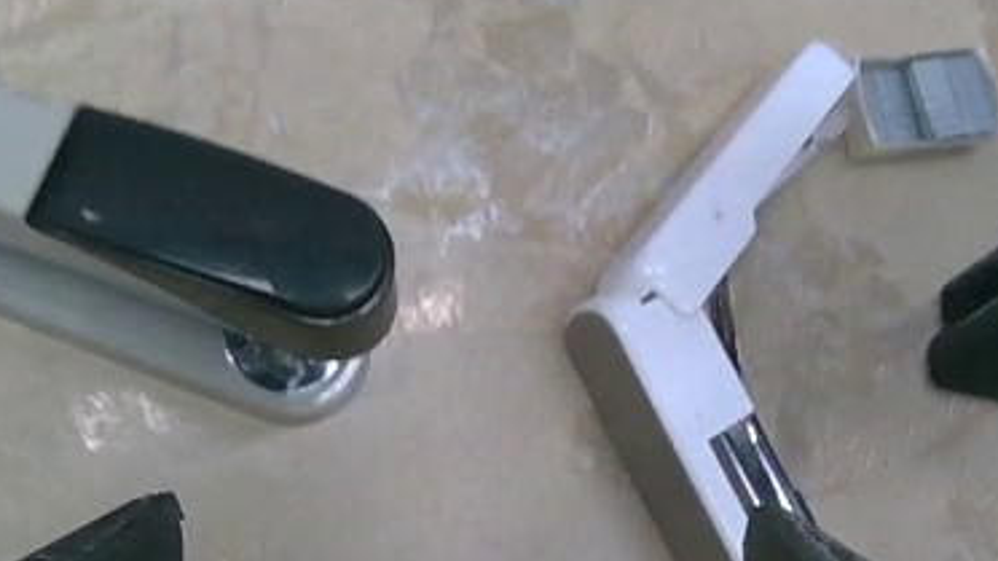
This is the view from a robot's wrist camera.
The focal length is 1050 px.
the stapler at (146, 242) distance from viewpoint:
180 millimetres
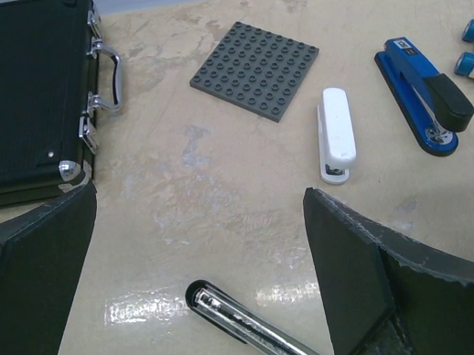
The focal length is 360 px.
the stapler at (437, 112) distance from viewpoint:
368 millimetres
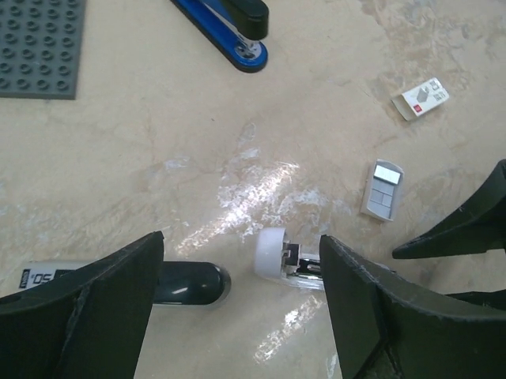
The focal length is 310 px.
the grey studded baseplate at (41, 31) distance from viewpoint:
291 millimetres
